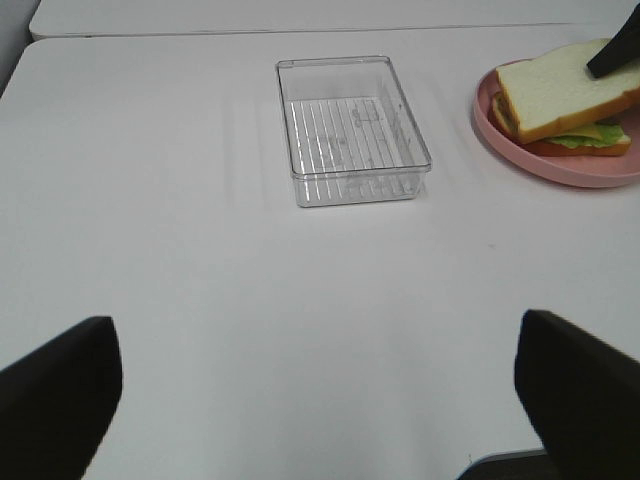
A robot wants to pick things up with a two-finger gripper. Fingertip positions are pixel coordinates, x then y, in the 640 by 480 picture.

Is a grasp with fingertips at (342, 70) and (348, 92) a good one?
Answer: Yes

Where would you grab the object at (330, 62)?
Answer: [[273, 141], [298, 137]]

